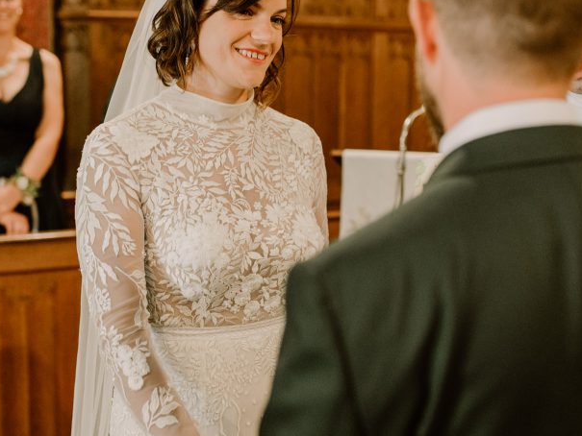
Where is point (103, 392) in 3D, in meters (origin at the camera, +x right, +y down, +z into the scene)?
(-0.48, 0.45, 2.19)

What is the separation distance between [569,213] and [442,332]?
184 mm

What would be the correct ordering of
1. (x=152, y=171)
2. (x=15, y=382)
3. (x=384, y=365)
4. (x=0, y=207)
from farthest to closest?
(x=0, y=207)
(x=15, y=382)
(x=152, y=171)
(x=384, y=365)

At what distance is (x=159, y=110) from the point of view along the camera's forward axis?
6.78 ft

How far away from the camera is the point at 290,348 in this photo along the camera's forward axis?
87cm

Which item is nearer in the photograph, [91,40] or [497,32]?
[497,32]

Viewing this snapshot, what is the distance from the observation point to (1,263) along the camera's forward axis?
11.8ft

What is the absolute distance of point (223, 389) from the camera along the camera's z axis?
204 centimetres

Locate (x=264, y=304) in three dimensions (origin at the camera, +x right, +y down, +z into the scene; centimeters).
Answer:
(-7, 21, 210)

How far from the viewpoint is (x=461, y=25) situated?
0.90 meters

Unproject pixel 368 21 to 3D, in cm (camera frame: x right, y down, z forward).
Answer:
(63, -159, 699)

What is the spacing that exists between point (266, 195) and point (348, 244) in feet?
4.12

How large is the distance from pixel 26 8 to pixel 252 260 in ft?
16.5

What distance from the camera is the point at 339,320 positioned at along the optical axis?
0.85 meters

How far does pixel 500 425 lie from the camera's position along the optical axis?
0.86 meters

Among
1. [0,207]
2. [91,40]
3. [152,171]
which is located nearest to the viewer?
[152,171]

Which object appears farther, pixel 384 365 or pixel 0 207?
pixel 0 207

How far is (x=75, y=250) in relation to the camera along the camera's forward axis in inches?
148

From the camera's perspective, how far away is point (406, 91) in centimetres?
728

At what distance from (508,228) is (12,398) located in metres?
3.19

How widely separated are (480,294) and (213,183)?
1258 mm

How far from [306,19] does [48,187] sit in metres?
2.76

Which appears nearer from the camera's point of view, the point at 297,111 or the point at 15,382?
the point at 15,382
